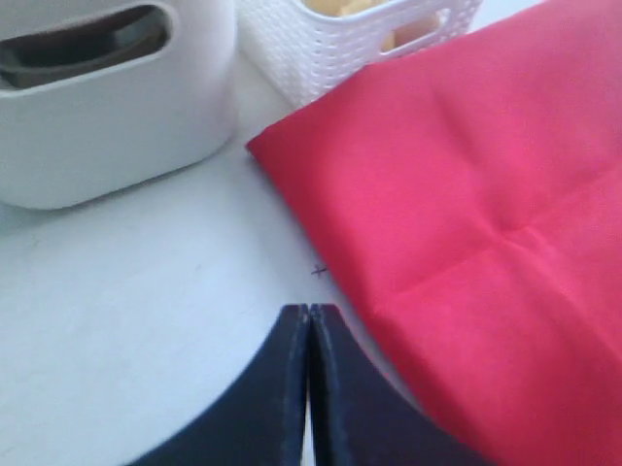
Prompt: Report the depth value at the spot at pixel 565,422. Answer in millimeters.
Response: Looks like 199 millimeters.

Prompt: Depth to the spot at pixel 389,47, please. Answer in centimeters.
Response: The camera is 29 centimeters from the spot at pixel 389,47.

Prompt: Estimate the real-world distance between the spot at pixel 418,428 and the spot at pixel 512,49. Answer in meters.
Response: Approximately 0.28 meters.

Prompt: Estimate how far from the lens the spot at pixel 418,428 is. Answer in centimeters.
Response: It's about 7 centimeters away.

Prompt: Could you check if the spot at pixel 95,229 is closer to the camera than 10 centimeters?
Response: no

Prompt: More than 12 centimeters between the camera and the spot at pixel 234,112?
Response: yes

